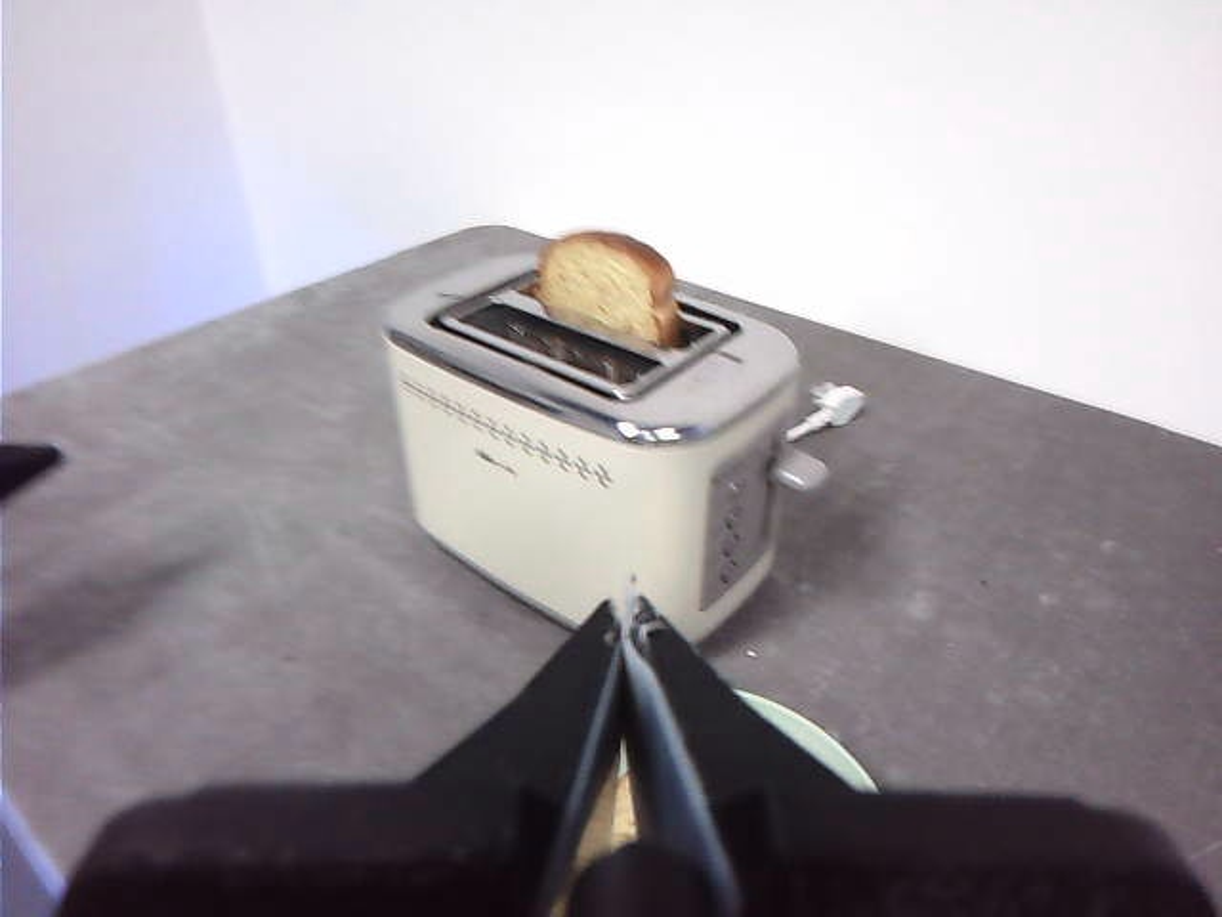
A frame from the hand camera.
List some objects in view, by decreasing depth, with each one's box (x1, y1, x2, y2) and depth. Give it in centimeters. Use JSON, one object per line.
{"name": "white power plug", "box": [785, 382, 865, 443], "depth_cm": 73.6}
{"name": "bread slice", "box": [535, 231, 682, 348], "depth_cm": 50.4}
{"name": "cream toaster", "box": [386, 252, 827, 640], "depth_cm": 45.9}

